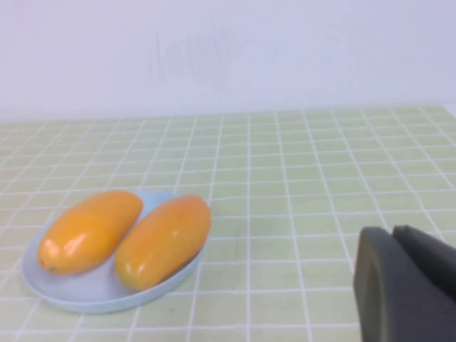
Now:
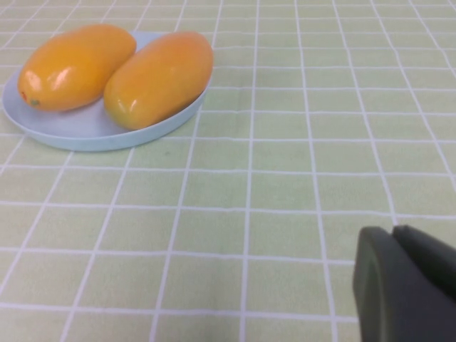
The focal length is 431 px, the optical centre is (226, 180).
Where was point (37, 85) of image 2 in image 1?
[54, 253]
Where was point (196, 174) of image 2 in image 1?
[198, 331]
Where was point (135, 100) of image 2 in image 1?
[142, 265]
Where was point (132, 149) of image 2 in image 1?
[139, 307]
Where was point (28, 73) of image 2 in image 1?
[47, 242]
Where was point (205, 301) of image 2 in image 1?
out of view
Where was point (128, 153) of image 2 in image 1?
[135, 312]
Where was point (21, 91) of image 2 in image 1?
[39, 259]
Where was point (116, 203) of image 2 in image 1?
out of view
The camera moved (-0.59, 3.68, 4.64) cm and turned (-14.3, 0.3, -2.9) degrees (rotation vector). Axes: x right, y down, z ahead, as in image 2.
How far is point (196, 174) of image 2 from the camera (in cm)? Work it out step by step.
Same point in image 1: (198, 331)
Lens distortion: small
With the camera's turn undone = (198, 331) rotated by (14.3, -0.3, 2.9) degrees = (193, 216)
Parallax in y = 216 - 174 = 42 px
Pixels from centre = 216 - 180 = 36 px
Depth = (focal length * move down - pixels from centre * move ahead) / parallax = (431 * 3.68 - 36 * 4.64) / 42 = (1586.08 - 167.04) / 42 = 1419.04 / 42 = 33.8 cm
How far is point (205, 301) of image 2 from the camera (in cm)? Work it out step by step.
Same point in image 1: out of view, so can't triangulate
Estimated depth ≈ 25.8 cm
